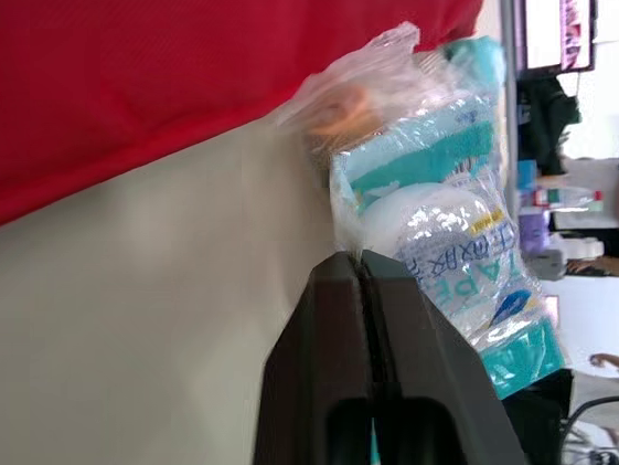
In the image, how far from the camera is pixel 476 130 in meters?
0.138

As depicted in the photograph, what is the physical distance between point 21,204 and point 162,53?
0.039 metres

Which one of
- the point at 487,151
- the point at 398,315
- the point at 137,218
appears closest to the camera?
the point at 398,315

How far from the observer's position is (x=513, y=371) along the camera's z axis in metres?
0.126

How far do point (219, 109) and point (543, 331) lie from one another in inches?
4.50

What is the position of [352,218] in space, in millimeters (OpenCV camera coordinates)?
(11, -4, 112)

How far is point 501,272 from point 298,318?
0.077m

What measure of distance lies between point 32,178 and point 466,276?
0.343ft

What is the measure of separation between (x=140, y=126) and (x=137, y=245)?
2.6 centimetres

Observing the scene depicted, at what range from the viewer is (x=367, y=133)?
5.00 inches

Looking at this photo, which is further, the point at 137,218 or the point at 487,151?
the point at 487,151

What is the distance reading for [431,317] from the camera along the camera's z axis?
0.229 feet

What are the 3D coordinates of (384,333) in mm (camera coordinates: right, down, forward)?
(12, 16, 67)

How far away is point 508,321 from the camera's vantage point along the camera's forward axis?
12.6 cm

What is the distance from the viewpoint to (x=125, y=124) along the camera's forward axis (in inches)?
3.35

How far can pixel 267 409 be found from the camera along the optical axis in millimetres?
62

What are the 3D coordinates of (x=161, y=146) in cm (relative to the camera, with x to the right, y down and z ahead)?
(-3.2, -1.9, 9.5)

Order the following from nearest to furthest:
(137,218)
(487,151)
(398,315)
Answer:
(398,315), (137,218), (487,151)

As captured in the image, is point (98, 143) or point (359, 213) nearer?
point (98, 143)

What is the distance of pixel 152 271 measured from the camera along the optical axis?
0.328 ft

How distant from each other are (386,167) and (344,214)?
22 millimetres

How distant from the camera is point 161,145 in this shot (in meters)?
0.095

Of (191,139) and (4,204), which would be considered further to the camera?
(191,139)
